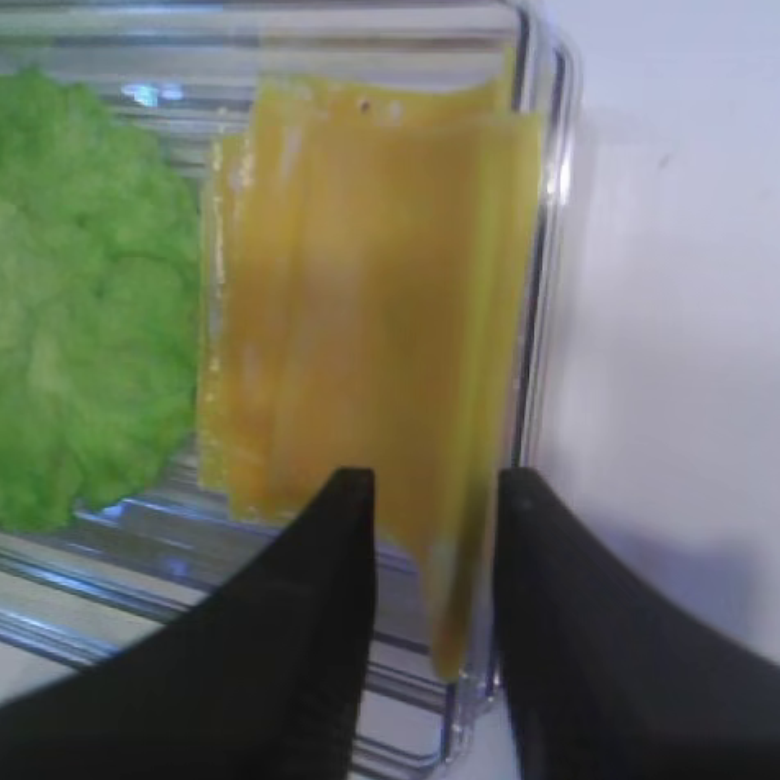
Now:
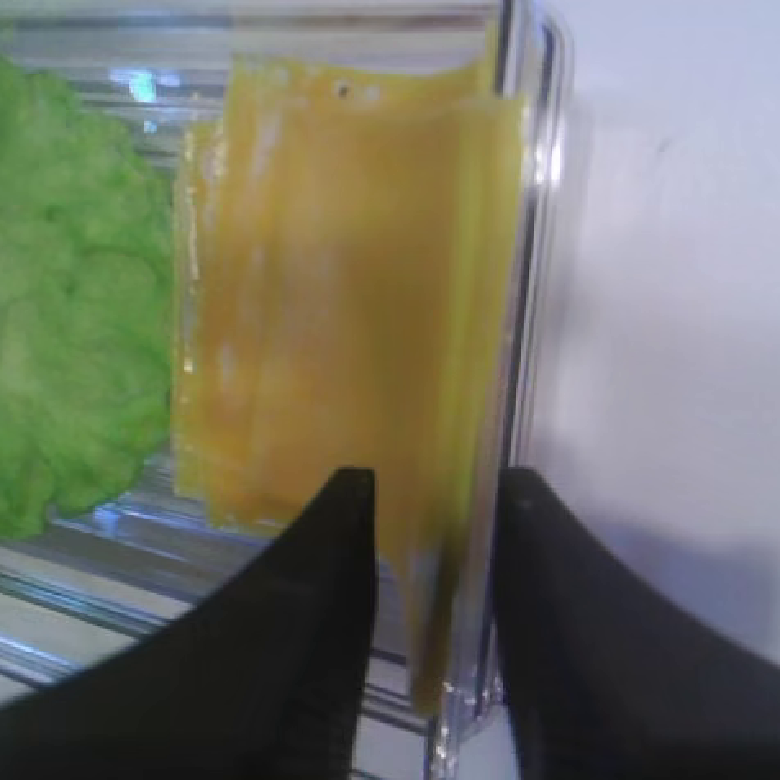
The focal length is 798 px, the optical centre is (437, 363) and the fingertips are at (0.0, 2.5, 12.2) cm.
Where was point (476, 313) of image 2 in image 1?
[494, 314]
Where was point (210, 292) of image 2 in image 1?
[236, 296]
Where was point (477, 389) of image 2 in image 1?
[494, 385]
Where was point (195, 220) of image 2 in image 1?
[222, 227]
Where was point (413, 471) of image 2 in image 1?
[432, 467]
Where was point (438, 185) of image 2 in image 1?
[458, 195]
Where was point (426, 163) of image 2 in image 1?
[446, 174]
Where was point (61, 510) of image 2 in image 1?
[87, 503]
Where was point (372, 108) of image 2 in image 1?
[394, 124]
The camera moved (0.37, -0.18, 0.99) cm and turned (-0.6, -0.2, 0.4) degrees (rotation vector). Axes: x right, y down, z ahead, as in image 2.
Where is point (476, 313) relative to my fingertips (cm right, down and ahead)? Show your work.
Match in image 1: (494, 314)
Lens distortion: small
Without the rotation = (494, 314) rotated by (0.6, 0.2, -0.4) degrees = (496, 305)
Parallax in x = 496 - 476 = 20 px
Pixels from centre = 496 - 437 = 59 px
Depth = (focal length * move right - pixels from centre * move ahead) / parallax = (798 * 0.37 - 59 * 0.99) / 20 = (295.26 - 58.41) / 20 = 236.85 / 20 = 11.8 cm
Right of the camera = (x - centre x) * depth / focal length = (476 - 437) * 11.8 / 798 = 0.6 cm
Down from the camera = (y - centre y) * depth / focal length = (313 - 363) * 11.8 / 798 = -0.7 cm
From the fingertips = (right, down, depth) - fingertips = (0.6, -0.7, 11.8) - (0.0, 2.5, 12.2) = (0.6, -3.2, -0.4) cm
Is that point where the fingertips would close? no
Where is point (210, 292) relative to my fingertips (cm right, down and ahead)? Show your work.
Match in image 1: (236, 296)
Lens distortion: small
Without the rotation = (236, 296) rotated by (0.6, 0.2, -0.4) degrees = (238, 289)
Parallax in x = 238 - 210 = 28 px
Pixels from centre = 238 - 437 = -199 px
Depth = (focal length * move right - pixels from centre * move ahead) / parallax = (798 * 0.37 - (-199) * 0.99) / 28 = (295.26 - (-197.01)) / 28 = 492.27 / 28 = 17.6 cm
Right of the camera = (x - centre x) * depth / focal length = (210 - 437) * 17.6 / 798 = -5.0 cm
Down from the camera = (y - centre y) * depth / focal length = (292 - 363) * 17.6 / 798 = -1.6 cm
From the fingertips = (right, down, depth) - fingertips = (-5.0, -1.6, 17.6) - (0.0, 2.5, 12.2) = (-5.0, -4.1, 5.4) cm
Is that point where the fingertips would close? no
